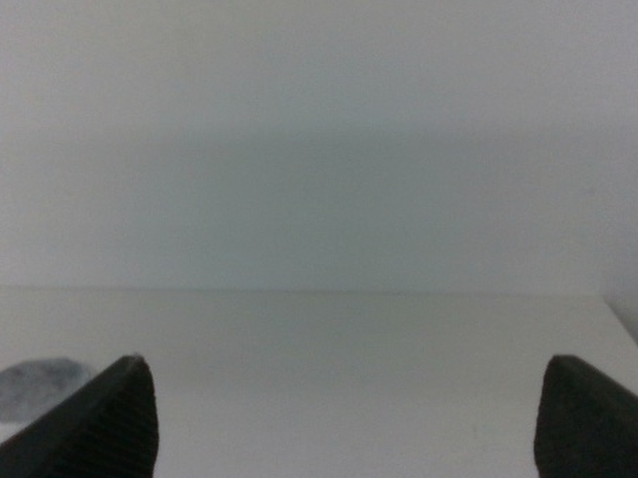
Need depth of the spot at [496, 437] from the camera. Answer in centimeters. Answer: Roughly 44 cm.
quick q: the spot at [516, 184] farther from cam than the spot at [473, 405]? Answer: Yes.
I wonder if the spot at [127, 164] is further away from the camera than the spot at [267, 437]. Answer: Yes.
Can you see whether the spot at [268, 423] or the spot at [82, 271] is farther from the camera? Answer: The spot at [82, 271].
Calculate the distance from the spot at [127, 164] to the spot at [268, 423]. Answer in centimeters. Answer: Roughly 32 cm.
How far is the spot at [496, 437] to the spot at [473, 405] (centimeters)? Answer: Roughly 4 cm.
